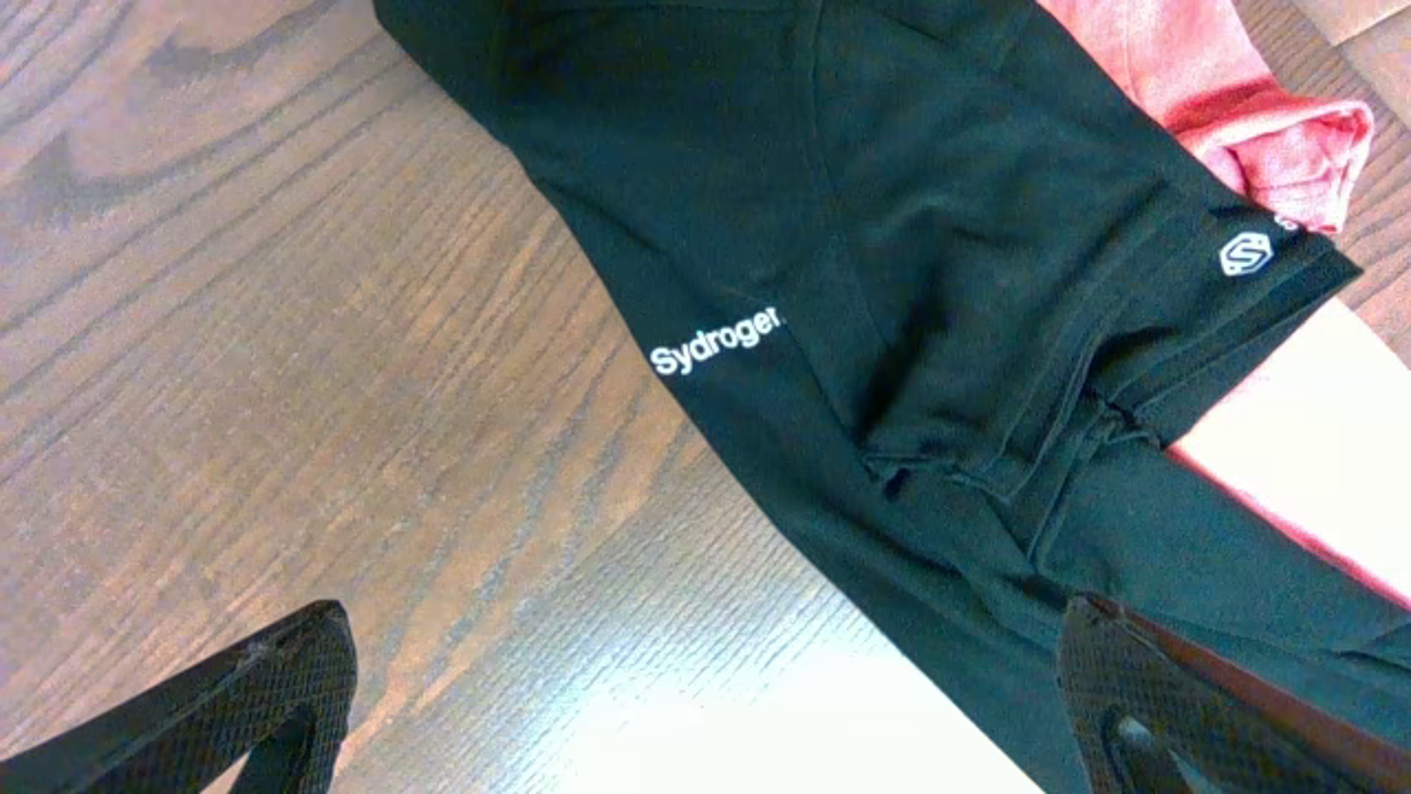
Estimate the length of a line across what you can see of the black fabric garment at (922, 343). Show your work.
Real size ≈ 22.2 cm
Edge pixels: (763, 506), (1145, 118)
Size in the image = √((1145 - 763)² + (506 - 118)²) = 544 px
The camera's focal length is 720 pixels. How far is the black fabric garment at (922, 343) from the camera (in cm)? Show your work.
Distance from the camera = focal length · real size / size in the image = 720 · 22.2 / 544 = 29.4 cm
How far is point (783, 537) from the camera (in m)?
0.309
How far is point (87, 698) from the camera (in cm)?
30.5
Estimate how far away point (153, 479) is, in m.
0.306
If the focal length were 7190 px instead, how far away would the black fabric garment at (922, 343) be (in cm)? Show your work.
Distance from the camera = focal length · real size / size in the image = 7190 · 22.2 / 544 = 293.4 cm
